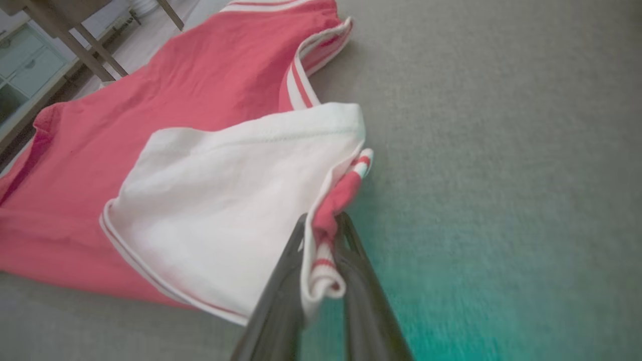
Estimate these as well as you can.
is the spot at pixel column 410, row 195 nearer to camera compared to the spot at pixel column 211, row 34 Answer: yep
Who is nearer to the camera, the spot at pixel column 432, row 238 or the spot at pixel column 90, row 111? Tell me briefly. Answer: The spot at pixel column 432, row 238 is nearer the lens.
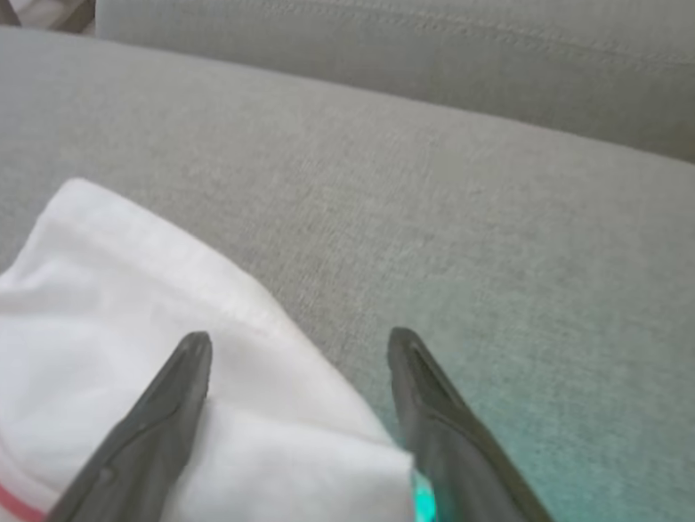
is the spot at pixel column 358, row 219 nearer to camera compared to the spot at pixel column 559, row 448 Answer: nope
Who is nearer to the camera, the spot at pixel column 232, row 197 or the spot at pixel column 360, row 292? Tell me briefly. Answer: The spot at pixel column 360, row 292 is nearer the lens.
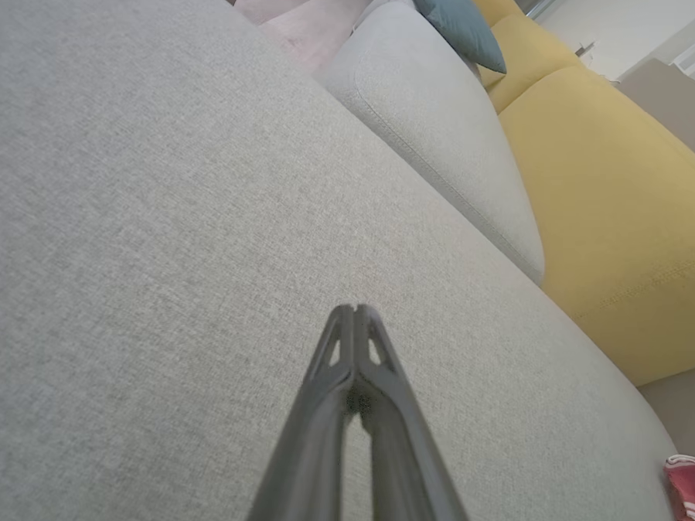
is the spot at pixel column 380, row 65 nearer to camera compared to the spot at pixel column 533, row 451 Answer: nope
Who is nearer to the camera, the spot at pixel column 254, row 193 or the spot at pixel column 684, row 161? Tell me briefly. Answer: The spot at pixel column 254, row 193 is nearer the lens.
